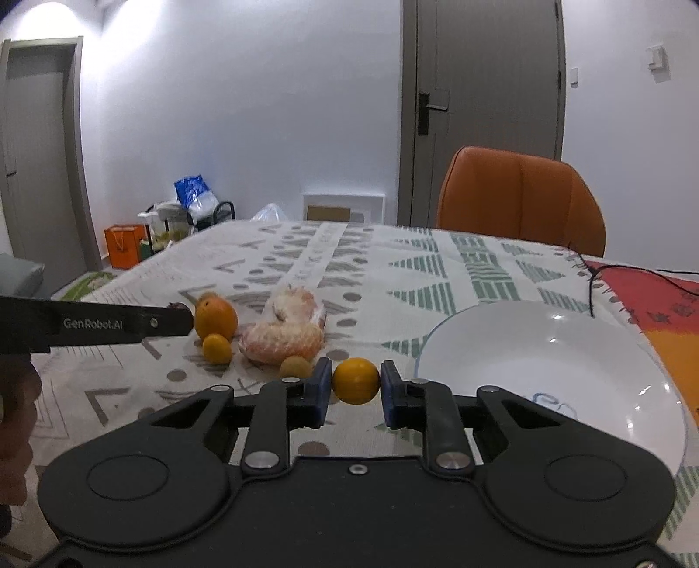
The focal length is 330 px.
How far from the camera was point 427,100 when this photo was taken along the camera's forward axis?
4.685ft

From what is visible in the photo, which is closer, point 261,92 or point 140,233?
point 261,92

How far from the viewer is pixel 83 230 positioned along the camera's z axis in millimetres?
1867

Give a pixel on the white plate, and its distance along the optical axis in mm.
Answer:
[546,372], 223 mm

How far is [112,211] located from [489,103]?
9.090ft

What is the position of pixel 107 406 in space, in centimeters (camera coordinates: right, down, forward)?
(-19.2, 9.0, 18.1)

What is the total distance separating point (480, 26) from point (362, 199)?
1179 mm

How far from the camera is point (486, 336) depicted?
238 millimetres

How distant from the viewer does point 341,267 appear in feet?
1.321

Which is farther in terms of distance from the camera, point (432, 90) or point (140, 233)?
point (140, 233)

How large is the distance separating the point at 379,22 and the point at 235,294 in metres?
1.685

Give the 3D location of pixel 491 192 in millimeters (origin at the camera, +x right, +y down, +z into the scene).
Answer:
(321, -232, 721)

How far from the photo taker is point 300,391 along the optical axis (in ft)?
0.322

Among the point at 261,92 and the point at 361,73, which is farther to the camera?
the point at 261,92

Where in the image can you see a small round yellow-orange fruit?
(356, 379)

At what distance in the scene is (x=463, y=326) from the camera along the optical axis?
0.236m

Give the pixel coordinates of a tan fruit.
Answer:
(296, 366)

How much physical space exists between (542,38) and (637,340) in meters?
1.768

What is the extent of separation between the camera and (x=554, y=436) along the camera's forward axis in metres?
0.058

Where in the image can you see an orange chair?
(520, 199)

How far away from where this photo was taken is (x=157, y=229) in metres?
1.810
